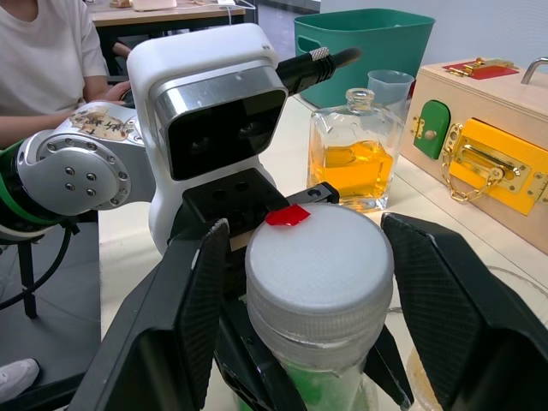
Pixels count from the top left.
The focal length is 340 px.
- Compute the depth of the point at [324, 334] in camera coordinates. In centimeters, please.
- 8.2 centimeters.
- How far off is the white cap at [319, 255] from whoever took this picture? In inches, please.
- 3.6 inches.
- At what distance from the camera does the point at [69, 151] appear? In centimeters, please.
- 18.7 centimeters.
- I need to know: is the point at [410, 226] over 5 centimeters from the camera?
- Yes.
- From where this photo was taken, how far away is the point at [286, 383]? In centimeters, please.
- 9.8 centimeters.
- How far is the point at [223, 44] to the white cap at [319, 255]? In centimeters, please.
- 7.0 centimeters.
